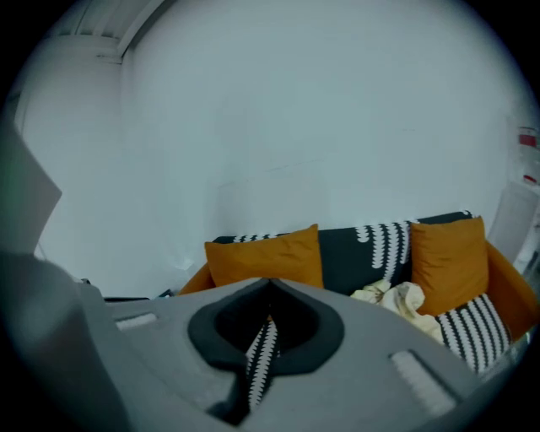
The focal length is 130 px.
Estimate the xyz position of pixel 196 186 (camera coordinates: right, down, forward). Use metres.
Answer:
(-0.411, -0.161, 0.643)

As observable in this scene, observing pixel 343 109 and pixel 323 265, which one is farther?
pixel 323 265

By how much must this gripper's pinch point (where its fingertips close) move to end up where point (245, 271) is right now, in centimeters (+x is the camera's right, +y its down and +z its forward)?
(-8.9, 15.9, 35.6)

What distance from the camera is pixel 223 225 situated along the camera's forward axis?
695mm

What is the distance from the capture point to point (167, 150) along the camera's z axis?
0.600 meters

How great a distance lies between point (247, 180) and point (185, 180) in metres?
0.410

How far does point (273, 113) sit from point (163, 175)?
0.788 m

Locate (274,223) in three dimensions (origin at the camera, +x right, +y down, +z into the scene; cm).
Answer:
(2.0, 3.4, 59.3)

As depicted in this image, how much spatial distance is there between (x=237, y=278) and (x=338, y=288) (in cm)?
43.6

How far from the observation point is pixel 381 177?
38.0 centimetres

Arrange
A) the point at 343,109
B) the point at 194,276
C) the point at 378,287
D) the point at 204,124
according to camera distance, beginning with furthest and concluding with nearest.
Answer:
the point at 194,276 → the point at 204,124 → the point at 378,287 → the point at 343,109

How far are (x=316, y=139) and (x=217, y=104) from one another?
0.455m

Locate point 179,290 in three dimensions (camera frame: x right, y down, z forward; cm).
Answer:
(-90.5, 74.4, 100.7)

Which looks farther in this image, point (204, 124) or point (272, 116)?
point (204, 124)

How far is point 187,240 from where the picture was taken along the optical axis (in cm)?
87.9

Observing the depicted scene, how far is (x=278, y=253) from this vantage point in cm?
44.0

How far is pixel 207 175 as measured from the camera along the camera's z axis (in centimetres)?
59.3

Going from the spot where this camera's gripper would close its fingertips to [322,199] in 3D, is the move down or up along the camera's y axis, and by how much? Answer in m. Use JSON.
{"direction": "up", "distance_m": 0.118}

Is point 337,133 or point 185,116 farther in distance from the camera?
point 185,116

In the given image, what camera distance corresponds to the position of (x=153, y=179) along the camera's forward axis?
0.734 meters

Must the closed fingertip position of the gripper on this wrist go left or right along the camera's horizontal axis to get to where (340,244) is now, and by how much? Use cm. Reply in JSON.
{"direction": "right", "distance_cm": 28.9}

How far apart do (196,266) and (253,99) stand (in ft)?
4.063

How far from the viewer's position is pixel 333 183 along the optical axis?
0.447 m

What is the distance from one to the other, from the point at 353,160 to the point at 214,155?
582 millimetres

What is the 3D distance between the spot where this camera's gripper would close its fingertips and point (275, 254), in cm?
34.7

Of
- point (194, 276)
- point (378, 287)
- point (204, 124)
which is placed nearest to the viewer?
point (378, 287)

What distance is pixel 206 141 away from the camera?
0.518 m
